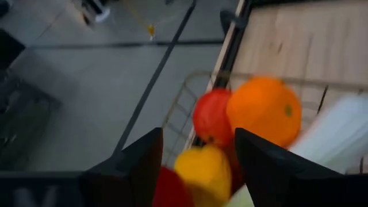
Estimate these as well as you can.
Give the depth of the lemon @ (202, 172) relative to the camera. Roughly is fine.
0.2 m
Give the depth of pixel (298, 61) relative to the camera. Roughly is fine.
0.3 m
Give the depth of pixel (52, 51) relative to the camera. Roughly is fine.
3.0 m
